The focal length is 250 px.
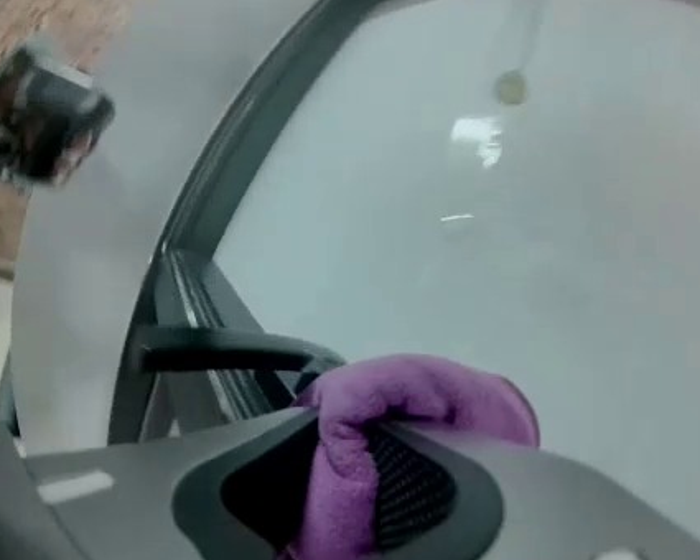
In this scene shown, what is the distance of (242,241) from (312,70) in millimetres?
360

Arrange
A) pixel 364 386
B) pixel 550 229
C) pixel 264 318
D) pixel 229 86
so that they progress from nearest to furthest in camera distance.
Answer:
pixel 364 386 → pixel 550 229 → pixel 264 318 → pixel 229 86

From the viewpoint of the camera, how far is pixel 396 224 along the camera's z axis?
0.220m

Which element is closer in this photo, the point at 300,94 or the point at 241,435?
the point at 241,435

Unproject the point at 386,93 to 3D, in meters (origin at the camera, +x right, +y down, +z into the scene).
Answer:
(0.049, -0.247, 0.284)

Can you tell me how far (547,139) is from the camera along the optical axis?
0.153m

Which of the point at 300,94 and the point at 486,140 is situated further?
the point at 300,94

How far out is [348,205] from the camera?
10.44 inches

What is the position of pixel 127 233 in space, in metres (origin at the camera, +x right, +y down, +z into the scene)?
(-0.419, -0.091, 0.371)

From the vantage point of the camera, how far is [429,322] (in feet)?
0.583

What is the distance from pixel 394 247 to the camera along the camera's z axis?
0.215m

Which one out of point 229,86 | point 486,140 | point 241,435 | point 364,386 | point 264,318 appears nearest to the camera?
point 241,435

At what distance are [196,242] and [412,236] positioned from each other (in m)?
0.393

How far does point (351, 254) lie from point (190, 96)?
1.497 feet

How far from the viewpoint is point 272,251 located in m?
0.322

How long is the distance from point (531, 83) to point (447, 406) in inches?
11.07

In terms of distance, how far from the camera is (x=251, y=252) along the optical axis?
35.2 centimetres

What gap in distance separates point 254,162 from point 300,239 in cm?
23.5

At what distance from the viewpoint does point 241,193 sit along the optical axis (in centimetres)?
42.3

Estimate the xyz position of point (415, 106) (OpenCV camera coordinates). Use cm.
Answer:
(7.5, -19.7, 24.6)

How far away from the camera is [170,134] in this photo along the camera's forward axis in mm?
364

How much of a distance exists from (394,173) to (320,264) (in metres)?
0.121
